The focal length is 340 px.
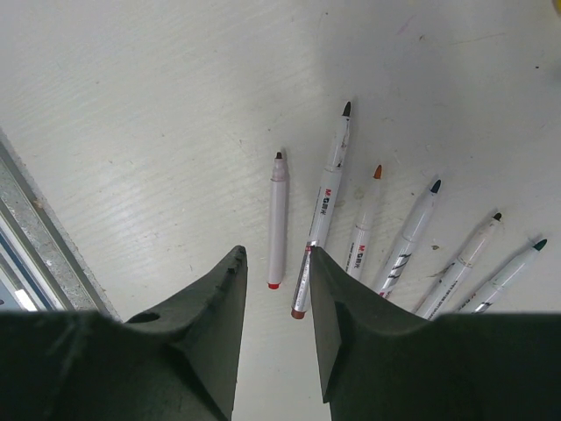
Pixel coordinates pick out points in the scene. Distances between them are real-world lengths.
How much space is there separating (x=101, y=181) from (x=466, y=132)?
0.711 feet

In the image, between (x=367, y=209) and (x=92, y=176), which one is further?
(x=92, y=176)

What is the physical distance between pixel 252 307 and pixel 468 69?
18.7cm

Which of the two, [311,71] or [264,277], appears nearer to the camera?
[311,71]

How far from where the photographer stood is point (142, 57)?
0.186 m

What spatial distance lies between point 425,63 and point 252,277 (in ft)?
0.518

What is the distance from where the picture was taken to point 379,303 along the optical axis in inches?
3.34

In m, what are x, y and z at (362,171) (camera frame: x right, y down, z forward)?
(0.044, -0.023, 0.187)

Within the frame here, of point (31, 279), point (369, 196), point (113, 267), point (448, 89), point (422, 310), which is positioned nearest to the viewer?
point (448, 89)

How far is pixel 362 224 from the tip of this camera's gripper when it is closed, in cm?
6.4

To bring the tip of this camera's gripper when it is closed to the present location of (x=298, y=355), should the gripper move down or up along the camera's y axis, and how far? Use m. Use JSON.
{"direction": "down", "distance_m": 0.084}

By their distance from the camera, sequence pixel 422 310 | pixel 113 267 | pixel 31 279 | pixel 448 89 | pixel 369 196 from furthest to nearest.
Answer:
pixel 31 279 → pixel 113 267 → pixel 422 310 → pixel 369 196 → pixel 448 89

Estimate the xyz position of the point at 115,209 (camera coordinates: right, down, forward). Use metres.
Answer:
(-0.111, -0.002, 0.226)

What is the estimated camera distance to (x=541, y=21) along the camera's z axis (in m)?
0.149

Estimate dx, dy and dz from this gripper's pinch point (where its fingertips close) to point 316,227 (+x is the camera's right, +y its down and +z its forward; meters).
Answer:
(0.021, -0.009, 0.045)

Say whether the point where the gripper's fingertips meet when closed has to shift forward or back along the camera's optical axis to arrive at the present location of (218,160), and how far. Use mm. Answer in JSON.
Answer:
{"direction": "forward", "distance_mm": 51}

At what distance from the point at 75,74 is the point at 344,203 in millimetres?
173

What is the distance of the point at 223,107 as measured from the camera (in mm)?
188

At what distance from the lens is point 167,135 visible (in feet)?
0.657

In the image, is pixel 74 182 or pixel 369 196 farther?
pixel 74 182

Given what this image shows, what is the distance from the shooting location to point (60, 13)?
0.186 meters

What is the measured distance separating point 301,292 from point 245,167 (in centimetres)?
8.6

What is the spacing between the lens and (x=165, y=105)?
194mm

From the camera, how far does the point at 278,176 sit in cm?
19.2

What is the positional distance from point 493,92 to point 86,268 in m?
0.281

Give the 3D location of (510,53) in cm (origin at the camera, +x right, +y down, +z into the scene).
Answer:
(10.5, -7.3, 15.5)

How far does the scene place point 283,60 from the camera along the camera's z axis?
17.4 centimetres
